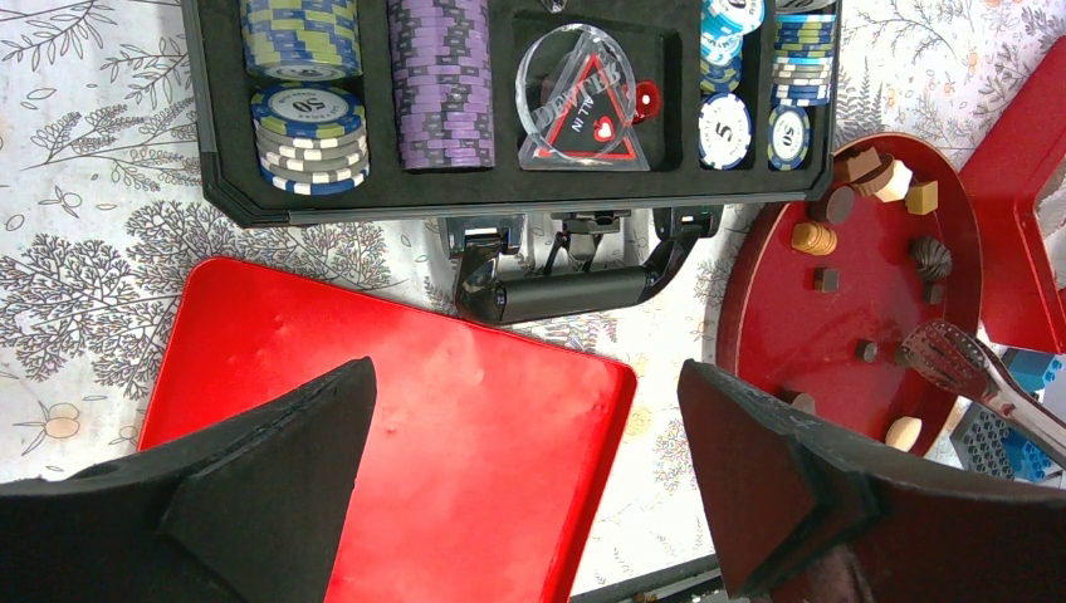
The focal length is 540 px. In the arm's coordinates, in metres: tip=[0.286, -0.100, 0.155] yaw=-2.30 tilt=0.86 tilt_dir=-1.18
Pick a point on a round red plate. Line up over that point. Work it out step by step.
Round red plate: pixel (793, 329)
Where the gripper would land: (404, 311)
Error right in the picture ≈ 0.292 m
Error up in the picture ≈ -0.030 m
Picture right, in the arm's axes = (cos(yaw), sin(yaw)) = (cos(-2.30), sin(-2.30)) = (-0.666, -0.746)
Picture up, in the arm's axes = (-sin(yaw), cos(yaw)) = (0.746, -0.666)
Move = error right × picture right + error up × picture up = 0.292 × (-0.666, -0.746) + (-0.030) × (0.746, -0.666) = (-0.217, -0.198) m
New position = tip + move = (0.286, -0.100) + (-0.217, -0.198) = (0.069, -0.298) m
Distance to move = √((-0.217)² + (-0.198)²) = 0.294 m
Lined up before the move (within 0.02 m)? 0.294 ≥ 0.02, so no
